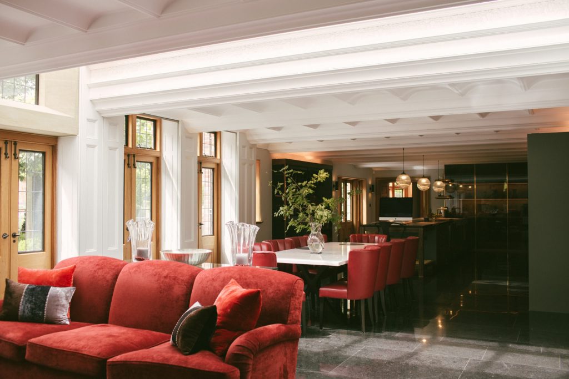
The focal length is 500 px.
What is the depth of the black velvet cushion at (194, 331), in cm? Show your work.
Edge pixels: (196, 302), (196, 353)
Actual size ~ 30.7 cm
Size in pixels = 353 - 302 = 51 px
Depth = focal length * actual size / size in pixels = 500 * 30.7 / 51 = 301.0 cm
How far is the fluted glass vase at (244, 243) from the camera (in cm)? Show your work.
Edge pixels: (242, 222), (242, 266)
Actual size ~ 35.5 cm
Size in pixels = 266 - 222 = 44 px
Depth = focal length * actual size / size in pixels = 500 * 35.5 / 44 = 403.4 cm
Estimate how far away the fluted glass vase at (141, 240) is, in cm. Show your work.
Edge pixels: (140, 219), (140, 261)
Actual size ~ 37.8 cm
Size in pixels = 261 - 219 = 42 px
Depth = focal length * actual size / size in pixels = 500 * 37.8 / 42 = 450.0 cm
